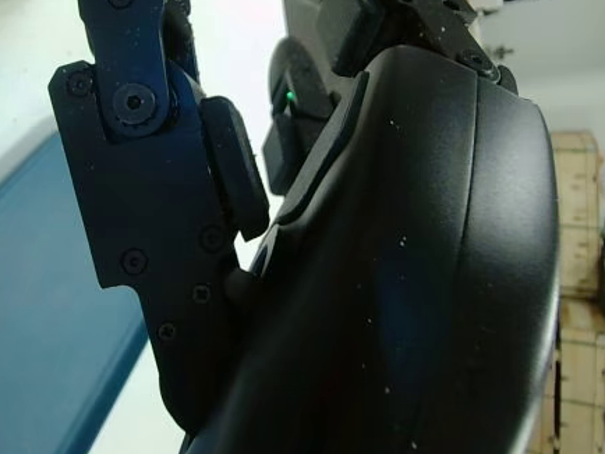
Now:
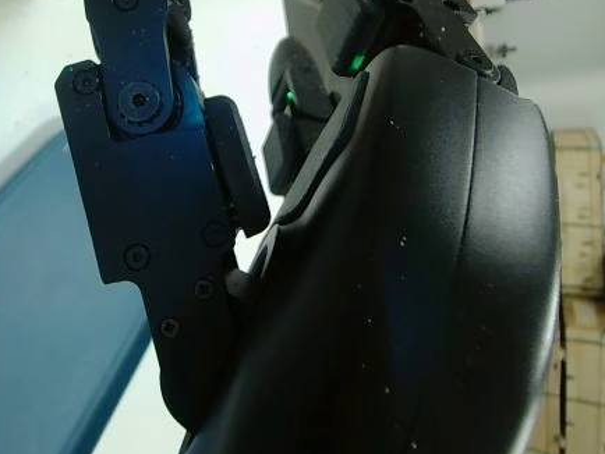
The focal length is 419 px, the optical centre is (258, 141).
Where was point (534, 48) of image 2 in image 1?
[532, 50]
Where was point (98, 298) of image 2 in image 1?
[94, 295]
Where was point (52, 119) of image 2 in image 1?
[49, 117]
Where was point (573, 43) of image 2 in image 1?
[571, 46]
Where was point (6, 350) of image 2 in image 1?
[2, 349]
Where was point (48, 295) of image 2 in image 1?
[45, 294]
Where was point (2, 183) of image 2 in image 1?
out of view
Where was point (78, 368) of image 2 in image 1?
[75, 367]
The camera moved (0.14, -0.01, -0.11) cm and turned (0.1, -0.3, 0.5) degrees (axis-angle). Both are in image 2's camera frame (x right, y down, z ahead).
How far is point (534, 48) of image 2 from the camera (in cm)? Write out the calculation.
In image 1: (532, 50)
Lens distortion: small
With the camera's turn undone = (532, 50) rotated by (-0.1, 0.3, -0.5) degrees = (534, 48)
Parallax in x = 534 − 534 = 0 px, too small to triangulate
Depth ≈ 321.9 cm
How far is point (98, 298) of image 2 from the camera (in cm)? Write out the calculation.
In image 1: (94, 295)
Lens distortion: small
With the camera's turn undone = (94, 295) rotated by (-0.1, 0.3, -0.5) degrees = (98, 297)
Parallax in y = 297 − 298 = -1 px, too small to triangulate
Depth ≈ 32.1 cm
